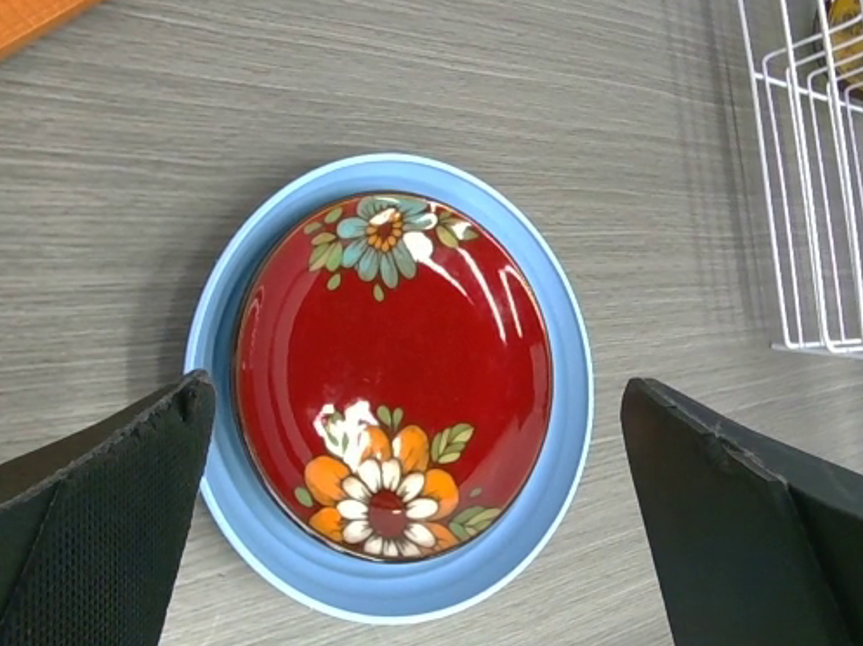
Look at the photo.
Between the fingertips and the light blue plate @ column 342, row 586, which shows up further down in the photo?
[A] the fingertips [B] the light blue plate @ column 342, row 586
[B]
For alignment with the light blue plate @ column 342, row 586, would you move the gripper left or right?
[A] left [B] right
[A]
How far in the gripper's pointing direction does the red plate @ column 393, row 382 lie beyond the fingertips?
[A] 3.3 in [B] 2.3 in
[A]
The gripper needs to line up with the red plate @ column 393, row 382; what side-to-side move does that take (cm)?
Left 1.6 cm.
